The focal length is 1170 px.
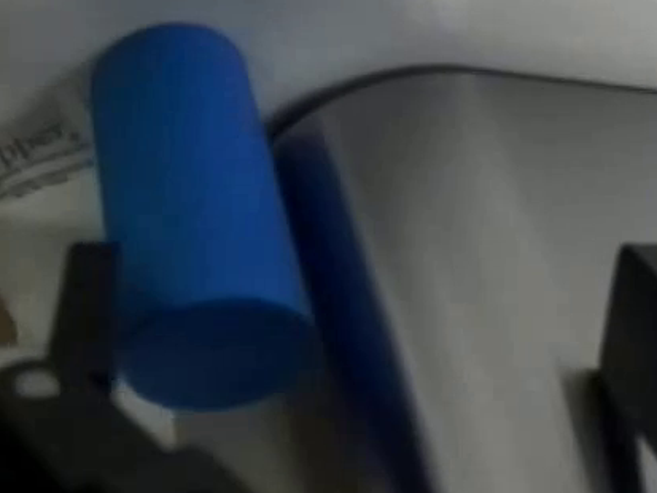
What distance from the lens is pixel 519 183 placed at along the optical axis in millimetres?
206

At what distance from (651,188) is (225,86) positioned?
0.080m

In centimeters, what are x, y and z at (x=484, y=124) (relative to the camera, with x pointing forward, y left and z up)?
(21.4, -2.7, 2.2)

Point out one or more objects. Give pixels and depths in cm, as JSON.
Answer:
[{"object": "blue block", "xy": [191, 209], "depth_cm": 17.3}, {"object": "loose packet", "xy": [13, 159], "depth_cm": 21.6}]

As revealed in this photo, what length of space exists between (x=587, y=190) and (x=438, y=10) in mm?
41

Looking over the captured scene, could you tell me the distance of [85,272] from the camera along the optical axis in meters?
0.145

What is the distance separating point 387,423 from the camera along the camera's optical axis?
7.03 inches

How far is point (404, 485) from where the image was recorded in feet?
0.567

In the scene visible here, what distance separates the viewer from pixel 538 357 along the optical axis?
0.185 metres

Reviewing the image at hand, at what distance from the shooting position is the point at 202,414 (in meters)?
0.196

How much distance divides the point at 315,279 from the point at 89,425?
8.9 centimetres

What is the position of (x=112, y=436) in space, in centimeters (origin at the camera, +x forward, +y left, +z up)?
(11.0, 2.1, -1.8)

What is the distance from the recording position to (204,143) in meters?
0.181

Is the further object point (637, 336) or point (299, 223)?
point (299, 223)

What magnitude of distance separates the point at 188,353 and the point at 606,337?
0.059 m

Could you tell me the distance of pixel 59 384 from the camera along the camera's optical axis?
119mm

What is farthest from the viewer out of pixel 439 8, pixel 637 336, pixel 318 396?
pixel 439 8

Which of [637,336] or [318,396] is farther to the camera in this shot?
[318,396]
